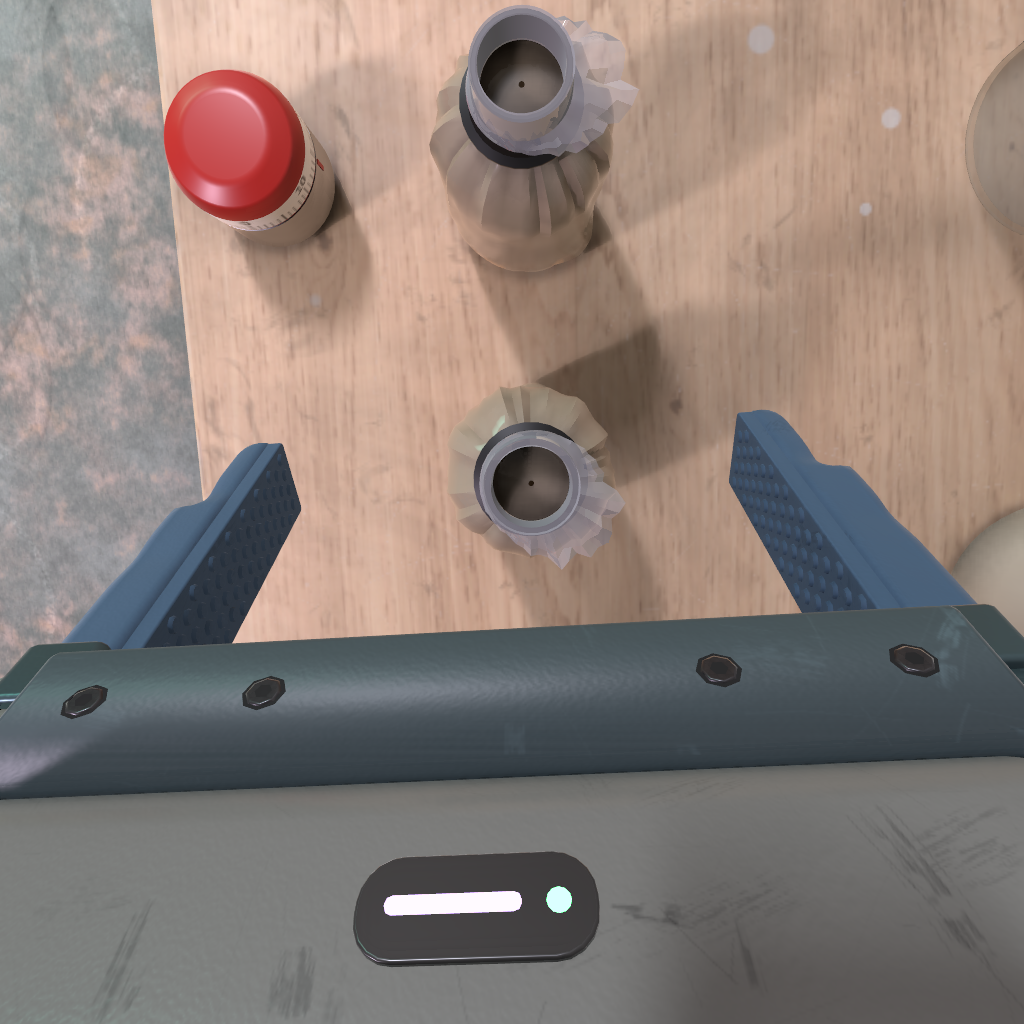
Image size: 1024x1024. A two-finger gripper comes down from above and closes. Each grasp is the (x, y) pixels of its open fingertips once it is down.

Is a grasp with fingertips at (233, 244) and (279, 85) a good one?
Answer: Yes

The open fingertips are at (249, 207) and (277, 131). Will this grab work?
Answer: No

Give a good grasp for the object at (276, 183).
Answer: [[202, 235], [313, 94]]

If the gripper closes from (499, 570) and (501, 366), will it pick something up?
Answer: Yes

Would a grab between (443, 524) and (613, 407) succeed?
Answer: Yes

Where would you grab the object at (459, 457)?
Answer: [[425, 490], [636, 454]]

